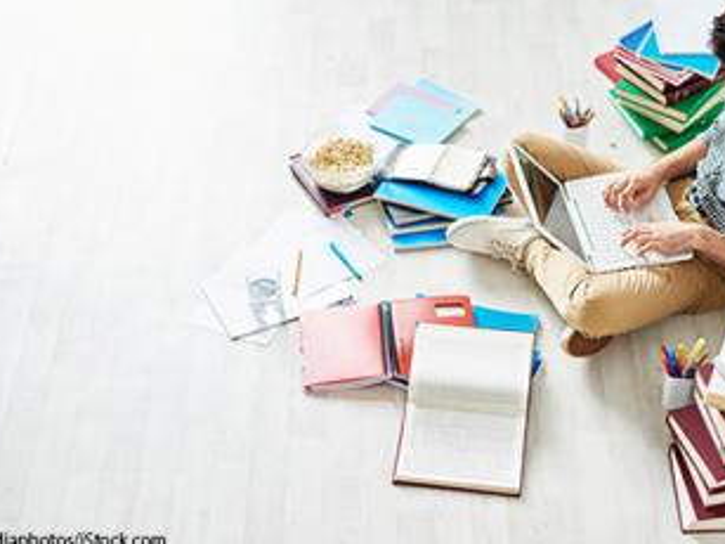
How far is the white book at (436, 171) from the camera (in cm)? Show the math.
Endpoints: (393, 157), (482, 173)
Real size ≈ 24.5 cm
Size in the image = √((482 − 393)² + (173 − 157)²) = 90 px
Focal length ≈ 1080 px
Depth = focal length × real size ÷ size in the image = 1080 × 24.5 ÷ 90 = 294.0 cm
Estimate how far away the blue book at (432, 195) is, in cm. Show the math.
Endpoints: (374, 196), (507, 187)
Real size ≈ 35.6 cm
Size in the image = √((507 − 374)² + (196 − 187)²) = 133 px
Depth = focal length × real size ÷ size in the image = 1080 × 35.6 ÷ 133 = 289.1 cm
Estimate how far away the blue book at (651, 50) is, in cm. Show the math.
Endpoints: (623, 34), (719, 75)
Real size ≈ 28.6 cm
Size in the image = √((719 − 623)² + (75 − 34)²) = 104 px
Depth = focal length × real size ÷ size in the image = 1080 × 28.6 ÷ 104 = 297.0 cm
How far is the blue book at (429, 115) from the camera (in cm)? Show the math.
Endpoints: (366, 114), (479, 109)
Real size ≈ 33.3 cm
Size in the image = √((479 − 366)² + (114 − 109)²) = 113 px
Depth = focal length × real size ÷ size in the image = 1080 × 33.3 ÷ 113 = 318.3 cm
